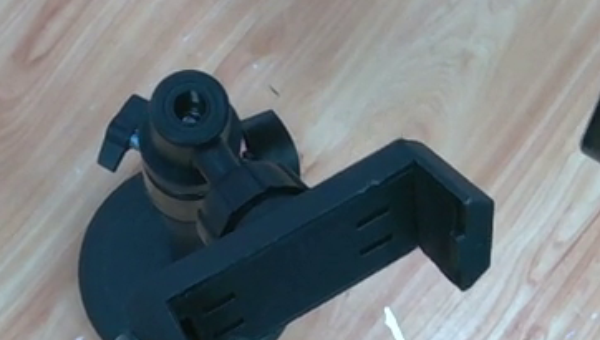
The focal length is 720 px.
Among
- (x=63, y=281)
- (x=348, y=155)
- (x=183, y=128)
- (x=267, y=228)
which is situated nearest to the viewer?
(x=267, y=228)

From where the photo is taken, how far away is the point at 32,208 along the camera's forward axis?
36.3 centimetres

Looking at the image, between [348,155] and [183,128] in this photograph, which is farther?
[348,155]

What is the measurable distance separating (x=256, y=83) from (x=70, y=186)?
114 millimetres

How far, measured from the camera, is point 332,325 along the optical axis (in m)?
0.364

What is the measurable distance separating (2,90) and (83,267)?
11.0 centimetres

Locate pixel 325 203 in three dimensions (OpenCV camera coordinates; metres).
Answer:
(0.005, 0.007, 0.150)

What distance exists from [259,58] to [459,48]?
0.356 ft

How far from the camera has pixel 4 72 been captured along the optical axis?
1.256ft

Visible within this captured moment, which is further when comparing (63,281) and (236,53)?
(236,53)

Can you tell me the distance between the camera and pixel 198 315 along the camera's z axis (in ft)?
0.475

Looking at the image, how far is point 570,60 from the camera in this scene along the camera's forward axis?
421 millimetres

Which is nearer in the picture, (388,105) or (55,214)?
(55,214)

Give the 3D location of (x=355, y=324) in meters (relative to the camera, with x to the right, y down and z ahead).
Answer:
(0.027, 0.078, 0.365)

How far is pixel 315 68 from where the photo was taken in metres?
0.403

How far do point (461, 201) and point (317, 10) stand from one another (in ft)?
0.921

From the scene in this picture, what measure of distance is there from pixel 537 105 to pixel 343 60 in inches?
4.15

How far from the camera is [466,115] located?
405 mm

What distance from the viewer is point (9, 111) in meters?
0.377

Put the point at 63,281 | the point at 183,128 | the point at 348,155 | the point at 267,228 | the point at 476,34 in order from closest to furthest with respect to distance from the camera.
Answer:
the point at 267,228 → the point at 183,128 → the point at 63,281 → the point at 348,155 → the point at 476,34

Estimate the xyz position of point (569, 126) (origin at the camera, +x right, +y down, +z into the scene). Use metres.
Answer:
(0.140, -0.021, 0.410)

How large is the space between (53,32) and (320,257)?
291 mm

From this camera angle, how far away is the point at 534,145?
404mm
